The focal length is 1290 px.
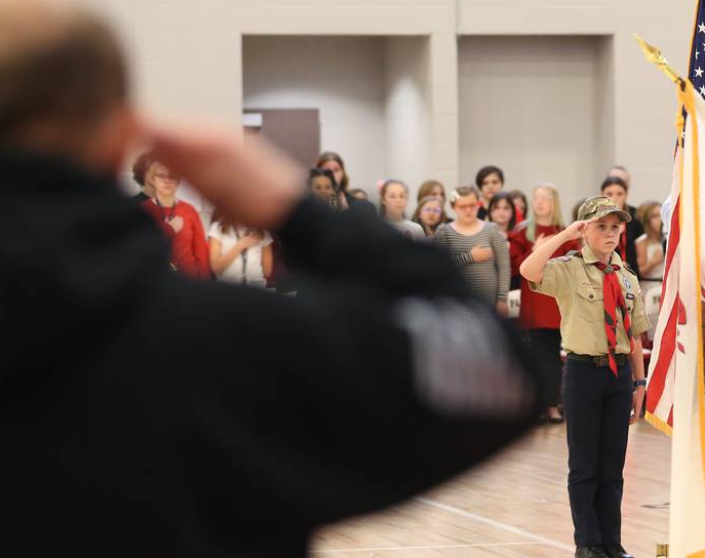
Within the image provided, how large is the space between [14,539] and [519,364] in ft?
1.51

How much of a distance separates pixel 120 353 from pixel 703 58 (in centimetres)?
517

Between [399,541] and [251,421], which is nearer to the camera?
[251,421]

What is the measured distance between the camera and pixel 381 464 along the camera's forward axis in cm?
114

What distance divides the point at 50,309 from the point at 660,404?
4.42 meters

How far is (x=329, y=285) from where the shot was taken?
1157mm

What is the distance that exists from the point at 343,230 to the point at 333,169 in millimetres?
7844

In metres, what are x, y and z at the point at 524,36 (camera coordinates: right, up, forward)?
(1.71, 2.40, 12.74)

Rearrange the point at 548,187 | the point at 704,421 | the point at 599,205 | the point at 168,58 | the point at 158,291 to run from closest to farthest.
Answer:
the point at 158,291
the point at 704,421
the point at 599,205
the point at 548,187
the point at 168,58

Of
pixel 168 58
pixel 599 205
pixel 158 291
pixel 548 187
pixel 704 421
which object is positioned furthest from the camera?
pixel 168 58

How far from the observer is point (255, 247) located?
697 centimetres

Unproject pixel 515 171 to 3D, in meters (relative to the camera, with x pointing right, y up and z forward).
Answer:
(1.63, 1.07, 12.88)

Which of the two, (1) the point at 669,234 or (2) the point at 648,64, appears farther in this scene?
(2) the point at 648,64

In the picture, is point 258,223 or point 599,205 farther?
point 599,205

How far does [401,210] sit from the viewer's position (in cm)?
925

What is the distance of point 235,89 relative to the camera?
38.8ft

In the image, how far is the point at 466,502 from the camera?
271 inches

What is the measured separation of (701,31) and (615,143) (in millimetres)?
6816

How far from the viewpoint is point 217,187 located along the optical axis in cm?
117

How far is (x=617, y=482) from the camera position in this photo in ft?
18.0

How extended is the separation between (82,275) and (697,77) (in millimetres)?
5130

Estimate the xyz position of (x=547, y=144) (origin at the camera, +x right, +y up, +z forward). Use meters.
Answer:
(1.96, 1.36, 12.95)

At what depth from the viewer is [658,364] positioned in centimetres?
516
